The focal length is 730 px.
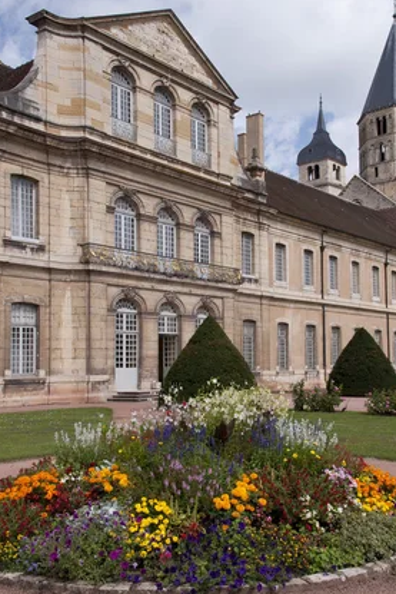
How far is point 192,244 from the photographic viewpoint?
25.0 meters

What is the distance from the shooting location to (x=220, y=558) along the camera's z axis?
5.07 meters

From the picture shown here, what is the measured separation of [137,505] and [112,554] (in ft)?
1.75

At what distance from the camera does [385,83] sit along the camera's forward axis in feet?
229

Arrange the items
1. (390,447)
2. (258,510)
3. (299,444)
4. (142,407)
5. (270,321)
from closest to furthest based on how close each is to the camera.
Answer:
(258,510)
(299,444)
(390,447)
(142,407)
(270,321)

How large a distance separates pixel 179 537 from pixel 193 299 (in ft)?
63.5

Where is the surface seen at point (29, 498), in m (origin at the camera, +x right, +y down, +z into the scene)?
(-1.40, 1.67, 6.27)

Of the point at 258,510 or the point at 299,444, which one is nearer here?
the point at 258,510

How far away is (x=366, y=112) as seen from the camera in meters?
70.7

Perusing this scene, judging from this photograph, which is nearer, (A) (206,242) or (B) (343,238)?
(A) (206,242)

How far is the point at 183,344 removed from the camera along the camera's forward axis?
24.0 metres

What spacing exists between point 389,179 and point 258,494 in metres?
62.6

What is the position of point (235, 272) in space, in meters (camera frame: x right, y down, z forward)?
(1.34, -0.88, 26.45)

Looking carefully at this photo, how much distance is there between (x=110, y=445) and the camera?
24.2 feet

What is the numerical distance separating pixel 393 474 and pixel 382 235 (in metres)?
31.7

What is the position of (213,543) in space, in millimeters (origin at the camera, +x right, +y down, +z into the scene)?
(113, 1722, 5233)

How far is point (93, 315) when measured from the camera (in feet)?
68.9

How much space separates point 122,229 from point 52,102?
14.0 feet

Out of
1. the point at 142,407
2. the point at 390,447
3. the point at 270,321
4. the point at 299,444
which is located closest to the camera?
the point at 299,444

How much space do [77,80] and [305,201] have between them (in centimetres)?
1634

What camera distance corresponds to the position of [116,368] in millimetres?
21966

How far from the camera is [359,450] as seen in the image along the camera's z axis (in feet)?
36.7

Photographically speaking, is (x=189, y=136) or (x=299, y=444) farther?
(x=189, y=136)
